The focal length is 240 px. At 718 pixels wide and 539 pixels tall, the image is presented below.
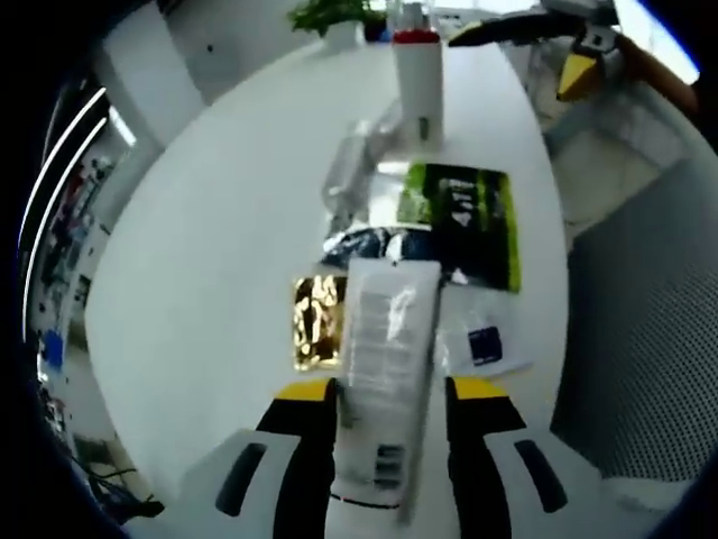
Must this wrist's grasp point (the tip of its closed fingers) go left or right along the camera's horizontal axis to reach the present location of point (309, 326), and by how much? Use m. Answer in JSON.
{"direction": "left", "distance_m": 0.046}

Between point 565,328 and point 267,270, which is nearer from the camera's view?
point 565,328

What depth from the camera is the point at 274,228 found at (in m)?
0.206

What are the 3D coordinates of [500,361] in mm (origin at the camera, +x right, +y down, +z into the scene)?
(75, 53, 130)

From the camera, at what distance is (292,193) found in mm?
222

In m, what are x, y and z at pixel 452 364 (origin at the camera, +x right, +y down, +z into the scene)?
(0.043, 0.053, 0.134)

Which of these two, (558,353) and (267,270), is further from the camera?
(267,270)

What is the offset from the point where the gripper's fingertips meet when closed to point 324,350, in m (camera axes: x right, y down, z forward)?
(-0.034, -0.002, 0.022)

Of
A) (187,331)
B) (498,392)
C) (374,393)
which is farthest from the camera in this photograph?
(187,331)

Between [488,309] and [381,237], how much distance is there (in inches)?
3.60

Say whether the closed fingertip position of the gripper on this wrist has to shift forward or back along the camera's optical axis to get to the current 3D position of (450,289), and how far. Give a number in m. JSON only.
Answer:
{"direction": "forward", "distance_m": 0.028}

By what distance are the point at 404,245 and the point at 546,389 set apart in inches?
5.66

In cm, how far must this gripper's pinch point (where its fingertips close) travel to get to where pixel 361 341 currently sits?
1.7

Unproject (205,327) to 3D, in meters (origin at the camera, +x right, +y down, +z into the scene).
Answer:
(-0.164, 0.047, 0.175)

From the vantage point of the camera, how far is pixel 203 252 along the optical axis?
0.215 meters

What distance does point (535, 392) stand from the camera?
117mm

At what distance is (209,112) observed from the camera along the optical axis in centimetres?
55.7

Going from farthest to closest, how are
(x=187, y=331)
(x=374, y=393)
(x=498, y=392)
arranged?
(x=187, y=331)
(x=374, y=393)
(x=498, y=392)

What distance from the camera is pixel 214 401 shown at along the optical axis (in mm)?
145

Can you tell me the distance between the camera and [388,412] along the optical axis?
0.108 m

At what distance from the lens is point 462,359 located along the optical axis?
13.4 cm

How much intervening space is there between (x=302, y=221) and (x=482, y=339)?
0.174 meters

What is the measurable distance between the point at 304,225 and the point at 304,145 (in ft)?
0.458

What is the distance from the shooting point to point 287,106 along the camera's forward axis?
347 mm

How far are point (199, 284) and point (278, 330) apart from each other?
0.124 meters

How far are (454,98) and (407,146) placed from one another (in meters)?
0.165

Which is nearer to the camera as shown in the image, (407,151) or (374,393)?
(374,393)
